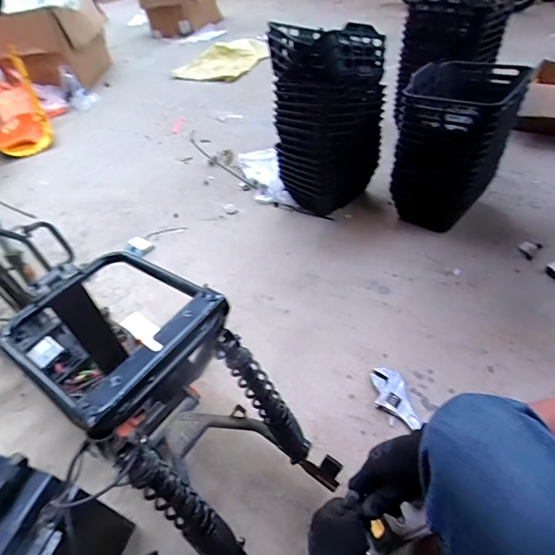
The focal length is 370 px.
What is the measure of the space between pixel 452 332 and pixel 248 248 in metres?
0.688

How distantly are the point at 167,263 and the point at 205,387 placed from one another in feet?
1.703

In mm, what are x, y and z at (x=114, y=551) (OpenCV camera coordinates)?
(-297, 499, 683)

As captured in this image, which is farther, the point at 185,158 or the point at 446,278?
the point at 185,158

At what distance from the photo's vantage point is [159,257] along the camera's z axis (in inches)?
51.88

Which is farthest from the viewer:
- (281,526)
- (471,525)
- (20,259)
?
(20,259)

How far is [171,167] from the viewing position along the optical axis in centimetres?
177.7

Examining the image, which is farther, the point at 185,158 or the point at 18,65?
the point at 18,65

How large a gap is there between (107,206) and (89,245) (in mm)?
240

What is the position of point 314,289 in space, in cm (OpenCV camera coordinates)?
(11.1, 3.8, 114.2)

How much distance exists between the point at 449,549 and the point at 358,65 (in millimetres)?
1234

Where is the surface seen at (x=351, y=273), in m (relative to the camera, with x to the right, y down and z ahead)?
(0.231, -0.011, 1.167)

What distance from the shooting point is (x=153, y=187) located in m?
1.632

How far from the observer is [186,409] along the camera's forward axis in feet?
2.481

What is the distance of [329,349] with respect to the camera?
0.974m

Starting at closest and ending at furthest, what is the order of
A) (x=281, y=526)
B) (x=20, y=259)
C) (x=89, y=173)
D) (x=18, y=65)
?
(x=281, y=526) < (x=20, y=259) < (x=89, y=173) < (x=18, y=65)

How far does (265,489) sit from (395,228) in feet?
3.097

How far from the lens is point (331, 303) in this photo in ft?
3.592

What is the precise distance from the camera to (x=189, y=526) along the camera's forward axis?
0.523 m

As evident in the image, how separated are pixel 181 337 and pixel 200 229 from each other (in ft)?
3.368

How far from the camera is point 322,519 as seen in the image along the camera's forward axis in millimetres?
471

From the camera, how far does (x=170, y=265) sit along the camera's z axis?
1.286 metres
